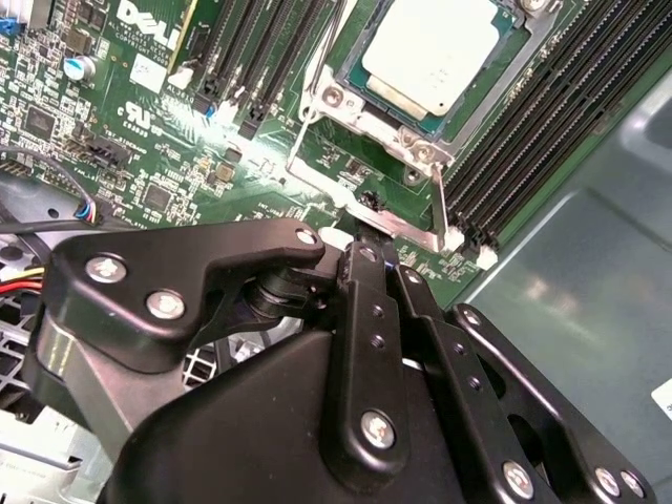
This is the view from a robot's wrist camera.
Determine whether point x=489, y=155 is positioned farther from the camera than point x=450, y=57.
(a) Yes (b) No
(a)
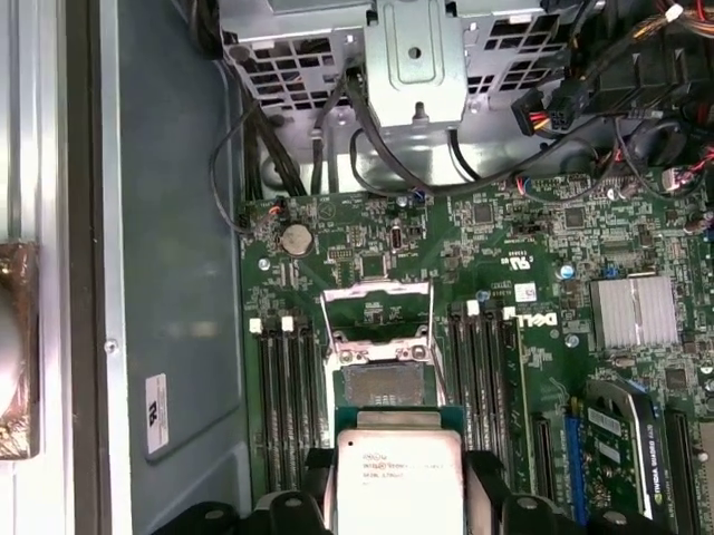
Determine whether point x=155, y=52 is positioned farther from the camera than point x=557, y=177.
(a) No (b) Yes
(a)
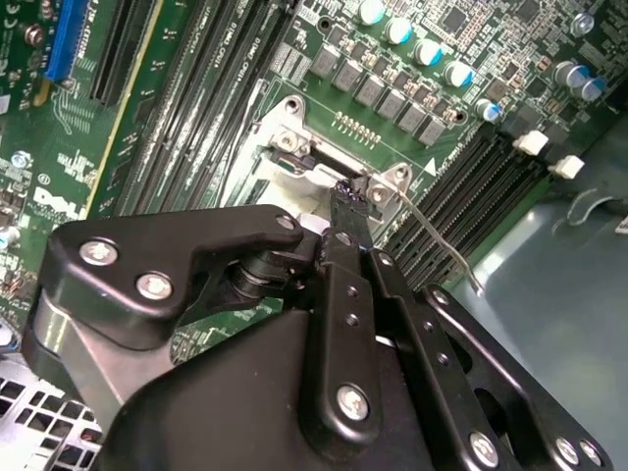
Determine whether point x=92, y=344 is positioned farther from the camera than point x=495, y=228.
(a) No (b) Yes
(a)
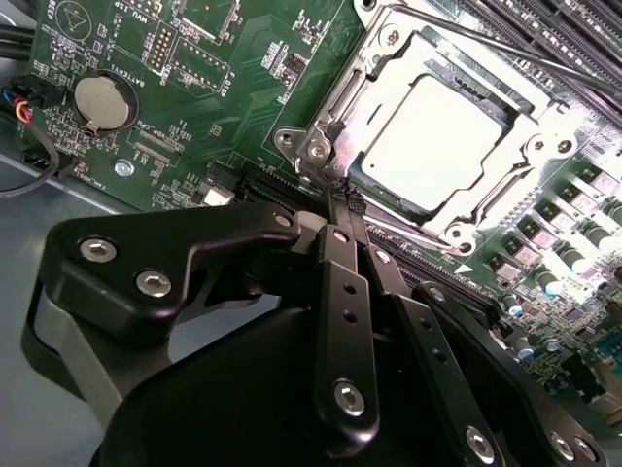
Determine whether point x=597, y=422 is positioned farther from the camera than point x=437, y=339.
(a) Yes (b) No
(a)
